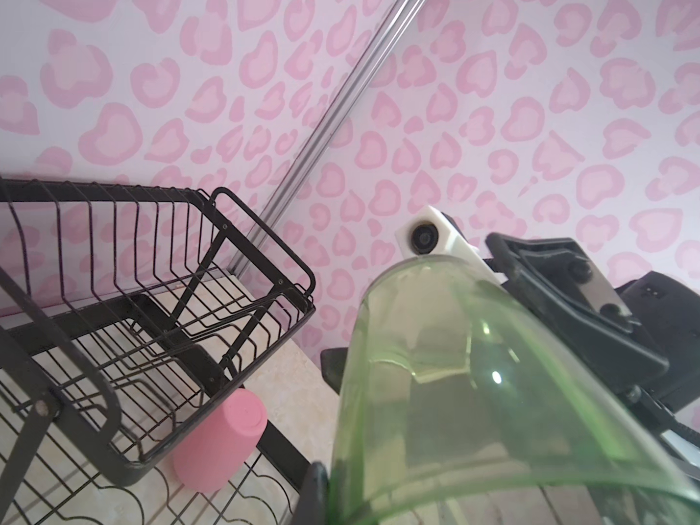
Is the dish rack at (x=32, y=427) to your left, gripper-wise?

Yes.

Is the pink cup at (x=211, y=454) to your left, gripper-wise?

Yes.

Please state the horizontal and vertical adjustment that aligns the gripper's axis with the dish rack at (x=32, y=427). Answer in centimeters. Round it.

Left: 15 cm and down: 4 cm.

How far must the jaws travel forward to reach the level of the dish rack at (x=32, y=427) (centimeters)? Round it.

6 cm.

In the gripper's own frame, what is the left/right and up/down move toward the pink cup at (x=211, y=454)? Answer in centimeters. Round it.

Left: 13 cm and down: 22 cm.

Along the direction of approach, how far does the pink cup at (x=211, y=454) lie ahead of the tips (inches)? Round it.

8 in.

